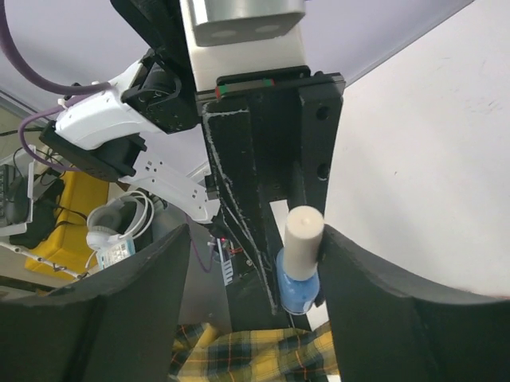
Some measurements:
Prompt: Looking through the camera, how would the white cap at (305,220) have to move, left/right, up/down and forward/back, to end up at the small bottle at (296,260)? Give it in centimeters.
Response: 0.2 left / 1.8 down / 1.2 forward

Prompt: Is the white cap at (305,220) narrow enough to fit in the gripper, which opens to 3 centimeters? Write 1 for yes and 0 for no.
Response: 1

